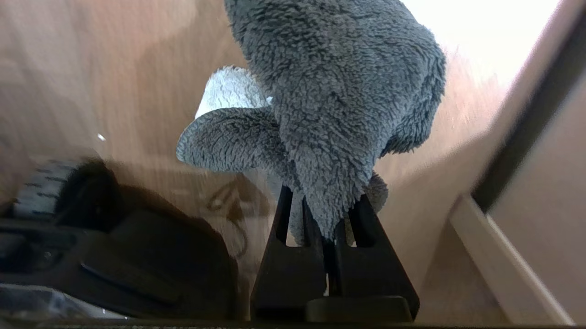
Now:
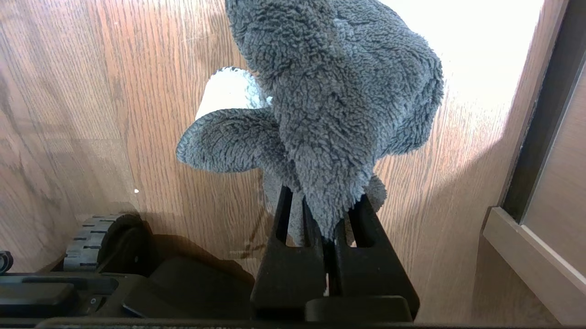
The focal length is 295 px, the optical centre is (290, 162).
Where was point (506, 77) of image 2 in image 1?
[507, 70]
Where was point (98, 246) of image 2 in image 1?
[55, 195]
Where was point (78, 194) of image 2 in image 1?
[32, 133]
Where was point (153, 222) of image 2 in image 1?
[119, 172]
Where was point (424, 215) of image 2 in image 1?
[398, 195]
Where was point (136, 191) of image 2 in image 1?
[101, 137]
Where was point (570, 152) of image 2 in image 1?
[549, 156]
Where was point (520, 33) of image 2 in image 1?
[533, 24]
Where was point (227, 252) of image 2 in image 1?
[197, 210]
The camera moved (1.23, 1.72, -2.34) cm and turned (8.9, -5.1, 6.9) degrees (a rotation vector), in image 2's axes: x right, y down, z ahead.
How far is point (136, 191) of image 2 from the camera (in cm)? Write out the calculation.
In image 1: (101, 137)
Lens distortion: small
Without the rotation = (101, 137) rotated by (-8.9, 5.1, -6.9) degrees = (136, 203)
Disparity in y = 203 - 191 = 12 px
Pixels from centre = 203 - 162 = 41 px
Depth = (focal length × move down - pixels from centre × move ahead) / disparity = (295 × 1.72 - 41 × (-2.34)) / 12 = (507.4 - (-95.94)) / 12 = 603.34 / 12 = 50.3 cm
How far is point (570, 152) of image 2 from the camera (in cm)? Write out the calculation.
In image 1: (549, 156)
Lens distortion: too large to triangulate
Depth by eye ≈ 36.2 cm
